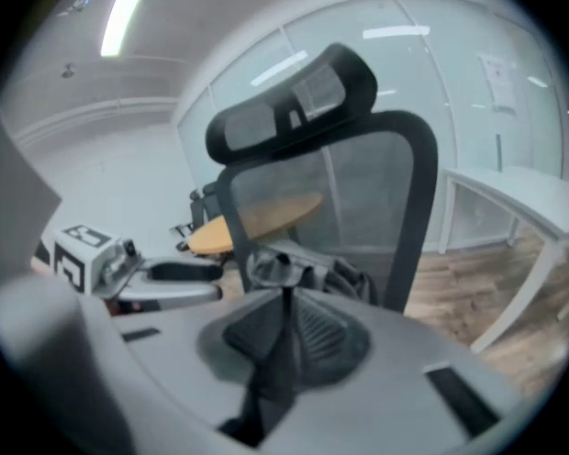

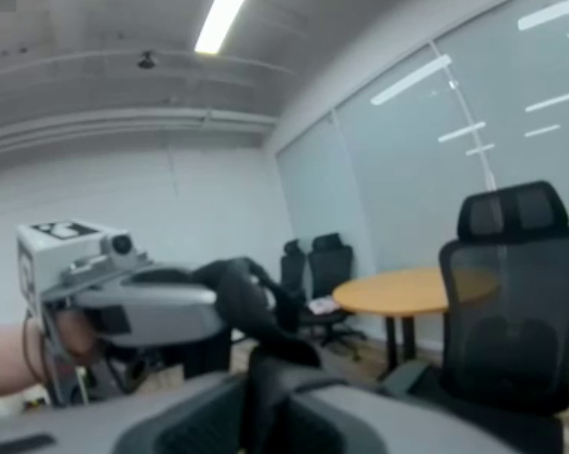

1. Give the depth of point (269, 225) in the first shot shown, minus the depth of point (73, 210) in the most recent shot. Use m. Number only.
-1.310
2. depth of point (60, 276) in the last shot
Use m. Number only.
0.108
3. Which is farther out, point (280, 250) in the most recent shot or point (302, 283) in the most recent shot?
point (280, 250) in the most recent shot
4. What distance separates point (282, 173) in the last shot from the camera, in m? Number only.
2.900
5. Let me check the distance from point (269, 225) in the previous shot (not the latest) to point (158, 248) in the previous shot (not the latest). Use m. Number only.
2.302
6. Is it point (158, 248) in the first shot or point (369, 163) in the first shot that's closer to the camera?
point (369, 163) in the first shot
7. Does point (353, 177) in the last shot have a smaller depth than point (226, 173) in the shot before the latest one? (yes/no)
no
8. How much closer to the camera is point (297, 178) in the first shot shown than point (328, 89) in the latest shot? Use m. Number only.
1.812
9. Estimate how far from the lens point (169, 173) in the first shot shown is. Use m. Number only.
1.746
